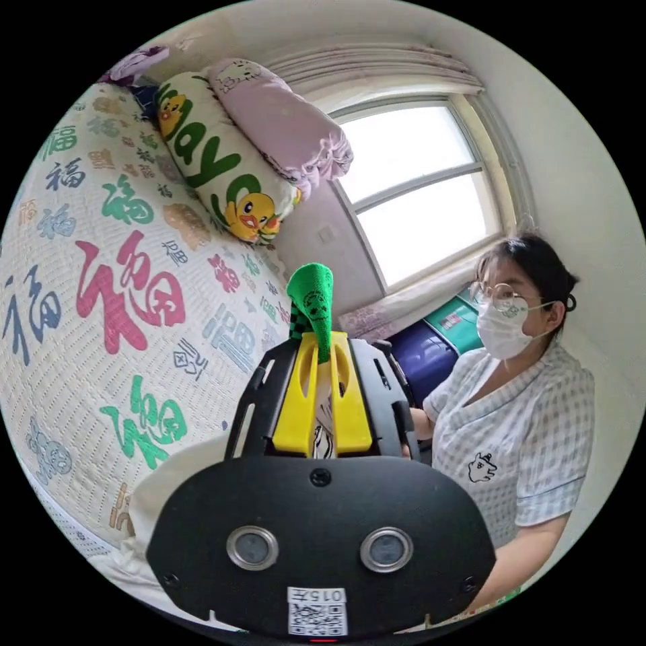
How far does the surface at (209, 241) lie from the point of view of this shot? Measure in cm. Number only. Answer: 49
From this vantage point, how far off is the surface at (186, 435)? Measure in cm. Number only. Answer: 21
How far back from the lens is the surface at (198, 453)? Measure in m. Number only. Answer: 0.21
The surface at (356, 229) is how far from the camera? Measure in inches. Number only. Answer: 44
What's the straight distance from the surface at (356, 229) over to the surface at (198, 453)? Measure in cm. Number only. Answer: 130
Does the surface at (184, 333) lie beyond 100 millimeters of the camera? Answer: Yes.
